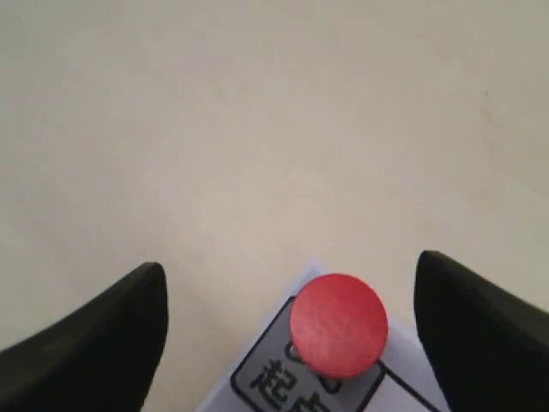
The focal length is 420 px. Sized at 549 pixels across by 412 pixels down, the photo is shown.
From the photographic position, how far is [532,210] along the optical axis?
0.206 metres

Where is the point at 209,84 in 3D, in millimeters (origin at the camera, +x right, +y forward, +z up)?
(-39, 260, 64)

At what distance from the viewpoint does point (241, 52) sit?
0.267 meters

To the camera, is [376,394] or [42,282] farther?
[42,282]

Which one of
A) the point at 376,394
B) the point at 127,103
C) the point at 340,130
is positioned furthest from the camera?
the point at 127,103

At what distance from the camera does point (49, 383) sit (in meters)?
0.061

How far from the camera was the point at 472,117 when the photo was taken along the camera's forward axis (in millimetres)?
231

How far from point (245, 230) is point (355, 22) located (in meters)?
0.150

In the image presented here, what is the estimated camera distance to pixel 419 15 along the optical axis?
26.4cm

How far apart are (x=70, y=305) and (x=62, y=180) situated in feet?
0.240

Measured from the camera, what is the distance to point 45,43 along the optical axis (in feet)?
0.950

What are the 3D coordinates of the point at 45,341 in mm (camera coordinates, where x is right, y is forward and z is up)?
(-40, 75, -27)

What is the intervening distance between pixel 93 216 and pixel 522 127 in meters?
0.235

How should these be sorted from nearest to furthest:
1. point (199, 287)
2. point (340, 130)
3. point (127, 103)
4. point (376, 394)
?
point (376, 394) → point (199, 287) → point (340, 130) → point (127, 103)

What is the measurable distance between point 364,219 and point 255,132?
0.079m

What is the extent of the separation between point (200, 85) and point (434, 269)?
0.646 ft

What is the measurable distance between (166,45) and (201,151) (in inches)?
3.33

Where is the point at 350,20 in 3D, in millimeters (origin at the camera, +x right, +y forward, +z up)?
(48, 268, 107)

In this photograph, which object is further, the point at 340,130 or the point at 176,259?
the point at 340,130

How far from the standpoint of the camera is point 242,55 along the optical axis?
0.267m

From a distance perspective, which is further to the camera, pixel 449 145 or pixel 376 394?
pixel 449 145

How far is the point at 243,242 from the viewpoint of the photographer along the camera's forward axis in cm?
21.6

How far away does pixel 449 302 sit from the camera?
9.6 cm
